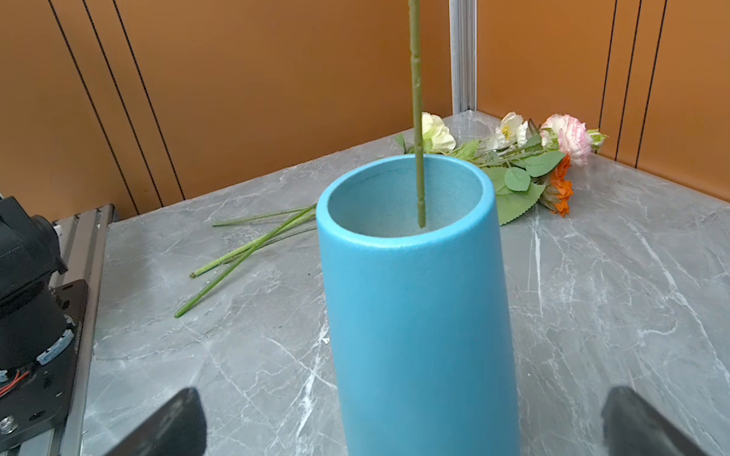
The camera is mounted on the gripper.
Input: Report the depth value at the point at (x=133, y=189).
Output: 28.3 in
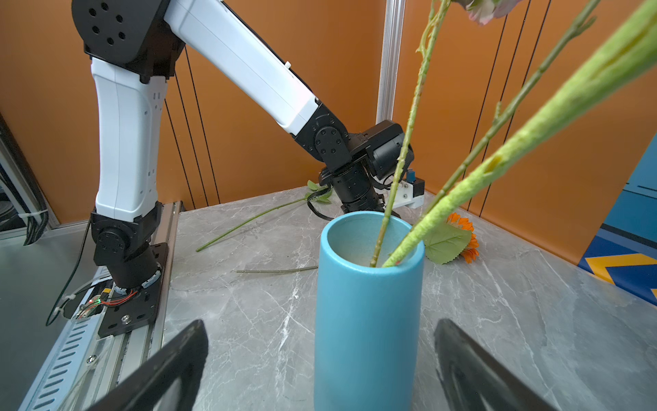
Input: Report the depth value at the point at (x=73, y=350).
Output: 12.3 in
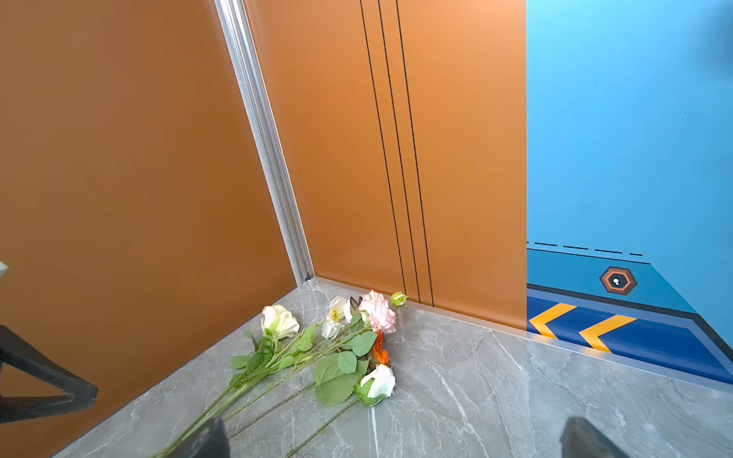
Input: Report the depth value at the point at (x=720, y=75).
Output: 13.7 in
